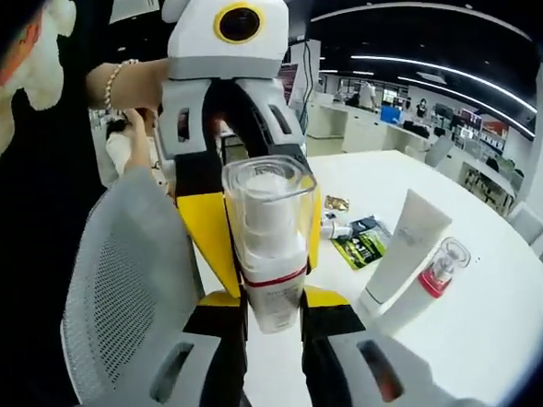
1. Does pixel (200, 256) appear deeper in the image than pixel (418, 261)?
Yes.
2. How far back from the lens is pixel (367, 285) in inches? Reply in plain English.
That's 9.5 inches.
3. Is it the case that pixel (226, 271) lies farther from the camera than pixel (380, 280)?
No.
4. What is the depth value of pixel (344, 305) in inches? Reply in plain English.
The depth is 3.2 inches.
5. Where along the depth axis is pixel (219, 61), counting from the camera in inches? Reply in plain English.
Pixel (219, 61) sits about 3.6 inches away.
